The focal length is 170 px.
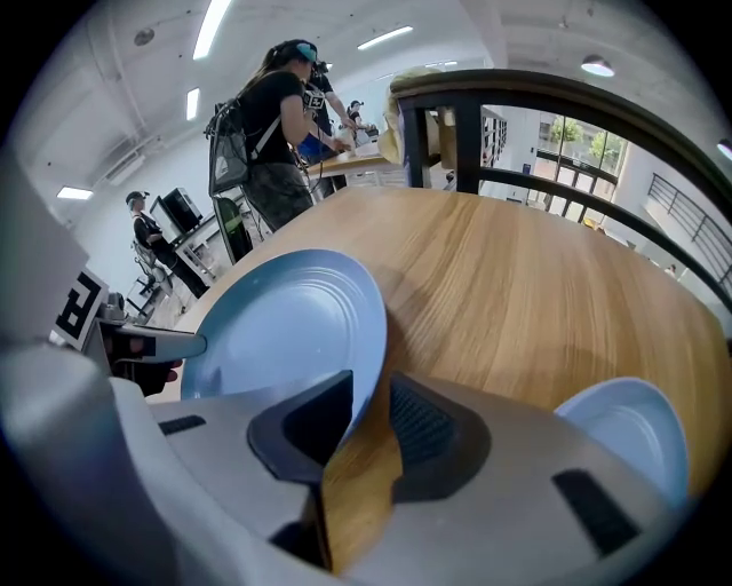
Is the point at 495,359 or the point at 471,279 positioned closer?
the point at 495,359

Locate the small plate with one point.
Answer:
(634, 436)

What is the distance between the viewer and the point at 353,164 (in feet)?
2.66

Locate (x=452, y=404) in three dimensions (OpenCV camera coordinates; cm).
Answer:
(3.5, 5.1, 6.2)

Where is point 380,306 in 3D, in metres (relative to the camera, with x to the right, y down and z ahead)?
(0.006, 0.015, 0.133)

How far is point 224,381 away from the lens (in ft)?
0.47

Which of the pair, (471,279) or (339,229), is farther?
(339,229)

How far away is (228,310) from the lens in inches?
7.74

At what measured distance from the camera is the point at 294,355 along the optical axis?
156 mm

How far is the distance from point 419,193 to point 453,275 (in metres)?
0.25

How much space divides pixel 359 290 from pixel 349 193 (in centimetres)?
37.1

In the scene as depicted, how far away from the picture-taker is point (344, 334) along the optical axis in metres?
0.16

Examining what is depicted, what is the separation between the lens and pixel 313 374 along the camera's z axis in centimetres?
13.5

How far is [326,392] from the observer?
0.07 meters

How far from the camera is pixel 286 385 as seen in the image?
0.13 meters

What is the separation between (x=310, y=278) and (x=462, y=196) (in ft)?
1.07

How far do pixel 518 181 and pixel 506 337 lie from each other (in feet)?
1.35

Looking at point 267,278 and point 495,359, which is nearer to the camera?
point 495,359
